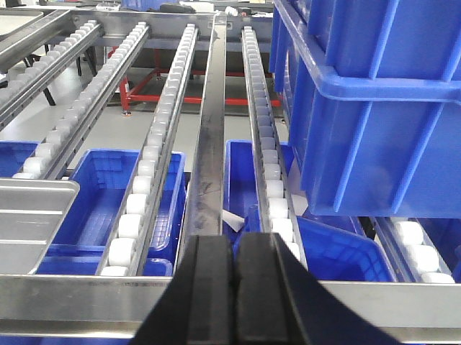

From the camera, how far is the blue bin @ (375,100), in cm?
30.7 centimeters

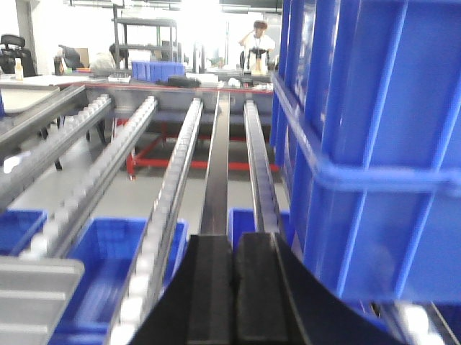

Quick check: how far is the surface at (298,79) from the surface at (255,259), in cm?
47.5 centimeters

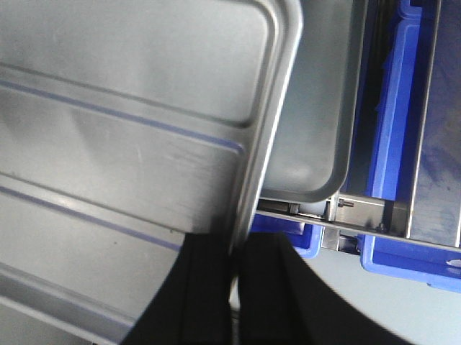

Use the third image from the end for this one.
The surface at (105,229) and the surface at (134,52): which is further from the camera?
The surface at (105,229)

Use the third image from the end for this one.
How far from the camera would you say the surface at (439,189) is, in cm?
37.7 centimeters

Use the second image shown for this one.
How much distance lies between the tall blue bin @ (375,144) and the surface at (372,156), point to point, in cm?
1.2 centimeters

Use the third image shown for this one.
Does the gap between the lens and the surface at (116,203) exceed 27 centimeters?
No

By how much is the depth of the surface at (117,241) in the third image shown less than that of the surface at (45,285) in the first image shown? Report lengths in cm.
16.9 centimeters

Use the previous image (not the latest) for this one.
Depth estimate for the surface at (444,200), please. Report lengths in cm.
33.8 centimeters

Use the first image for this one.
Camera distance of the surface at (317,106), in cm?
35.4 centimeters

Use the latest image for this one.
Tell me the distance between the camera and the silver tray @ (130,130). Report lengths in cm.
13.8 centimeters

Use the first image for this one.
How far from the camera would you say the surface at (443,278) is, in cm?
38.1 centimeters

